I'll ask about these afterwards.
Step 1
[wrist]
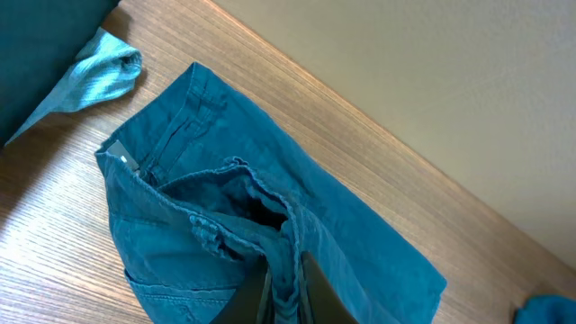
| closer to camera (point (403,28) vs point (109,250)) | Point (109,250) |
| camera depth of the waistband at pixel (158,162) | 11.4 inches |
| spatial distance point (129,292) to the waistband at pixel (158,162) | 4.8 inches |
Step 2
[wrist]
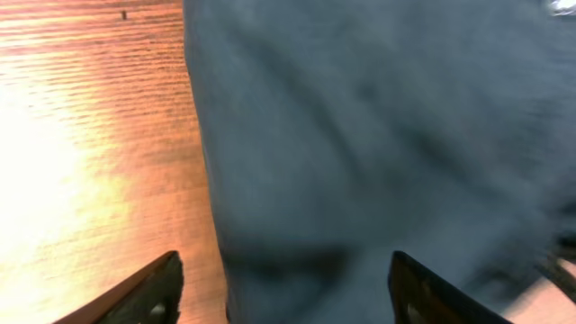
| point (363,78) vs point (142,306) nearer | Point (142,306) |
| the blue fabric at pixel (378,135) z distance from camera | 5.8 inches |
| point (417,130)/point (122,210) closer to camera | Point (122,210) |
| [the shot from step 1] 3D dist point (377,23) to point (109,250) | 15.0 inches |
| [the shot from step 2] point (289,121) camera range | 5.3 inches |
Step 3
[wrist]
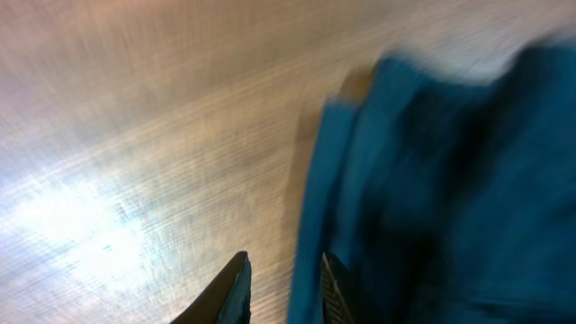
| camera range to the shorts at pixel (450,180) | 5.5 inches |
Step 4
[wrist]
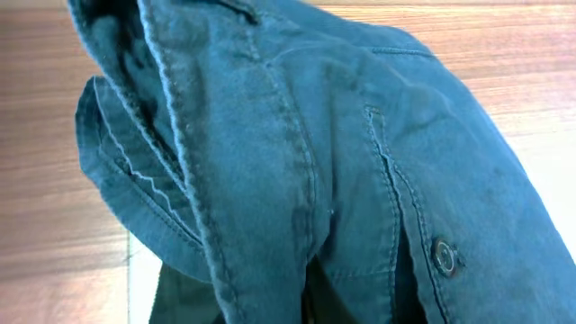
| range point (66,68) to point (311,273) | 13.4 inches |
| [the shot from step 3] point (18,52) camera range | 5.3 inches |
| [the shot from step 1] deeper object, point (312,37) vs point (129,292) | Point (312,37) |
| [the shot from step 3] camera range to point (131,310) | 5.3 inches |
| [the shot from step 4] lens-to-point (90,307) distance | 9.2 inches |
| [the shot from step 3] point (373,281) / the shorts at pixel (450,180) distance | 2.4 inches |
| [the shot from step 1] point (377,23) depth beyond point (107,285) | 3.9 inches |
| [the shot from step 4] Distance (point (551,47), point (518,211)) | 11.9 inches |
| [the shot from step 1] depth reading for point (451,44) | 13.6 inches |
